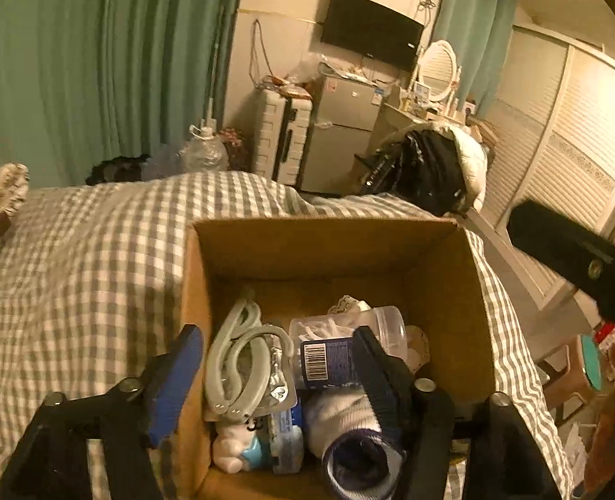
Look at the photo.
Along the camera's viewing axis, pixel [363, 150] is 1.71 m out.
Between pixel [487, 152] and pixel [309, 275], the one that lies farther from the camera is pixel [487, 152].
The camera sees pixel [309, 93] at a depth of 1.48 m.
The 3D distance between pixel [309, 275] and pixel [139, 347] comes to 0.16 m.
